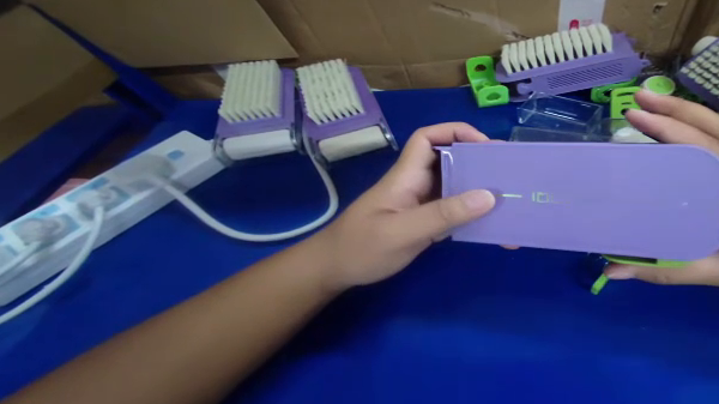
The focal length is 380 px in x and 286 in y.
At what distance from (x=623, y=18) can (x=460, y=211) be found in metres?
0.34

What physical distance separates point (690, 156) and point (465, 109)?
26.4 centimetres

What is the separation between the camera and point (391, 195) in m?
0.21

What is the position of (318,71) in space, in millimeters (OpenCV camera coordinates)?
(-43, -179, 403)

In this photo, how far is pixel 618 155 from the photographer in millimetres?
152

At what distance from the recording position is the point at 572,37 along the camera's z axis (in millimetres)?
298

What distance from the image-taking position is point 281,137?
0.40 m

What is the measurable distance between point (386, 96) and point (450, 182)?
0.886 feet

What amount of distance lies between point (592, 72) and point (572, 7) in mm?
92

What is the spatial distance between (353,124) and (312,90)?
6.3cm

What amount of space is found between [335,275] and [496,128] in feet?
0.77

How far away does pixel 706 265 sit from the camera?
0.500 feet

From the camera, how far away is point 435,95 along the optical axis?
410mm

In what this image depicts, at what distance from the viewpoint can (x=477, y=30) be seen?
0.35 m

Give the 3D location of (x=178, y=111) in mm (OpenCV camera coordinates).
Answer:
(-217, -154, 552)

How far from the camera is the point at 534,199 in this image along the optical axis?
0.593ft

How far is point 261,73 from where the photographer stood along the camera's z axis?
42.9cm

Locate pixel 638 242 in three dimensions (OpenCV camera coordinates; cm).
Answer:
(13.1, 2.9, 16.0)
